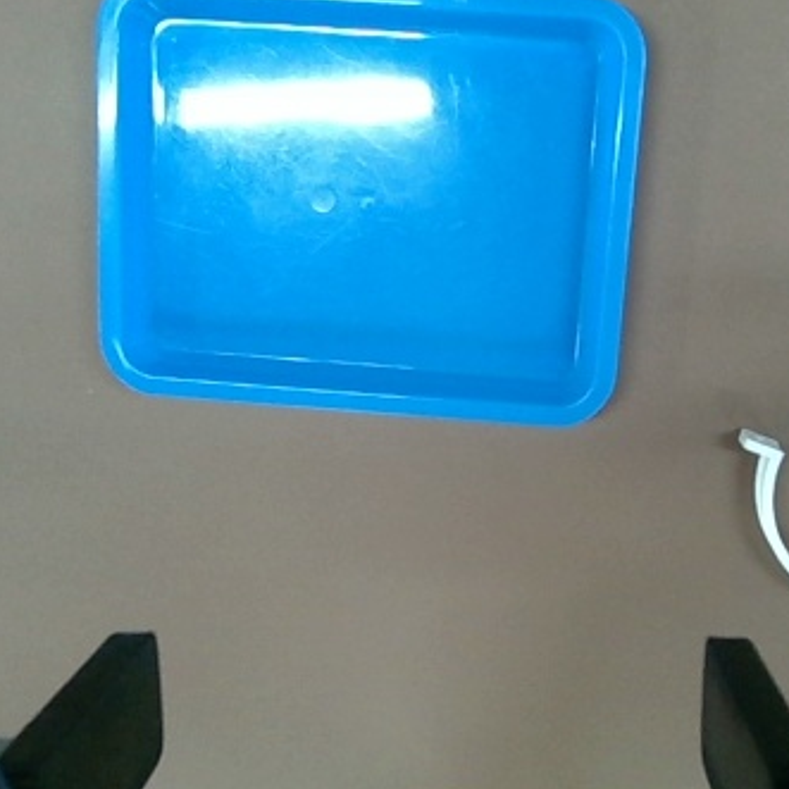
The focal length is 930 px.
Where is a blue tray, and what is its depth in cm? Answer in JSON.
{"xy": [132, 215], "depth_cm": 58.9}
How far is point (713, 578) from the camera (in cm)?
63.3
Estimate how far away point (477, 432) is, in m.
0.622
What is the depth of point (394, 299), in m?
0.607
